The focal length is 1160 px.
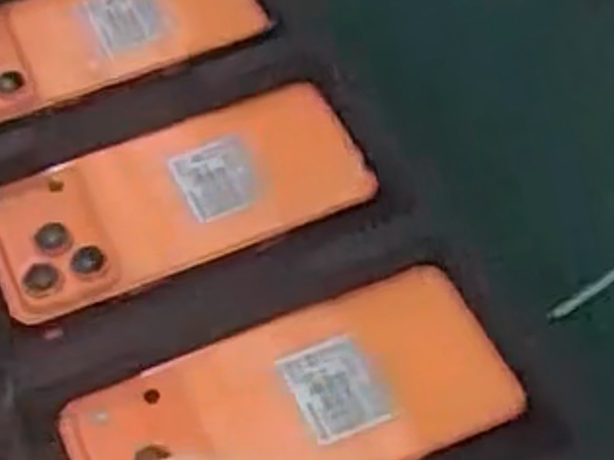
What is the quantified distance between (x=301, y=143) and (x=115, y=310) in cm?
11.2

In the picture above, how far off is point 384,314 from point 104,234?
0.405 ft

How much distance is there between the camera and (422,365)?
0.441 metres

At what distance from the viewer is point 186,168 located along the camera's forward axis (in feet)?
1.647

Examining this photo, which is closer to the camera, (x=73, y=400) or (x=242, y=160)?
(x=73, y=400)

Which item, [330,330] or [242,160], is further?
[242,160]

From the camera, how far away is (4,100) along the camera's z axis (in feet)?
1.751

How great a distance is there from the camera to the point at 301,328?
45.5 centimetres

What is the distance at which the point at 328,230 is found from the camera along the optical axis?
1.576ft

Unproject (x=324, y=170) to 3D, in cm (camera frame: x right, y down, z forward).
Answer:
(0.7, -2.5, 50.2)

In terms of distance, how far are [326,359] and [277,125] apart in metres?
0.123

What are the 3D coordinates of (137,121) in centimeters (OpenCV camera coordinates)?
(-7.7, -4.9, 52.5)

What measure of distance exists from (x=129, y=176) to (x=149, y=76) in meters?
0.062

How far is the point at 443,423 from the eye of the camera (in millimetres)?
432

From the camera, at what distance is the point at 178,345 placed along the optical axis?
45.5 cm

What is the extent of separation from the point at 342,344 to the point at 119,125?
154 mm

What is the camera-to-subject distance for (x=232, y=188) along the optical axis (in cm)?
49.9

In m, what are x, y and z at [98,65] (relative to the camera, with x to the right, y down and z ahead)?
(-0.099, -0.078, 0.547)

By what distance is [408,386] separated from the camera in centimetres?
43.9

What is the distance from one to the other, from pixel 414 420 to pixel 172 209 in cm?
13.8
